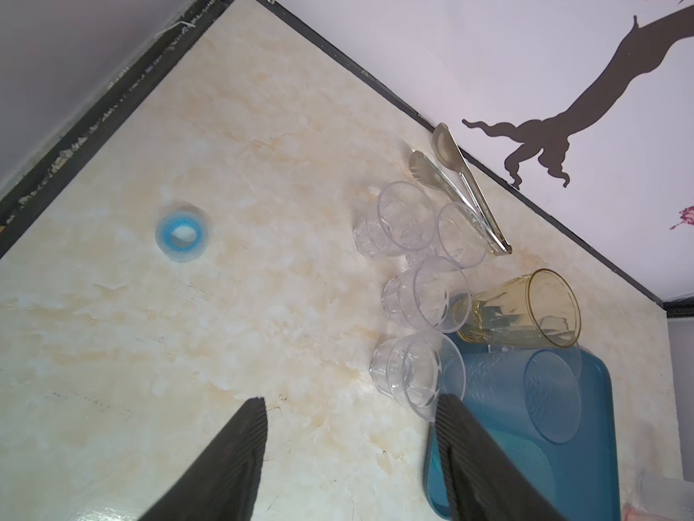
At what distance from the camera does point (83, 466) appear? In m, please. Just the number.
0.258

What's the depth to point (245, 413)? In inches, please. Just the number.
3.3

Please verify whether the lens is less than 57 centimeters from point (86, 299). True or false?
true

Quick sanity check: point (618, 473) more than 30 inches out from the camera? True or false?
false

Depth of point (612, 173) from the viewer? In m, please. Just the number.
0.523

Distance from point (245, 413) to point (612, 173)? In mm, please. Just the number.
703

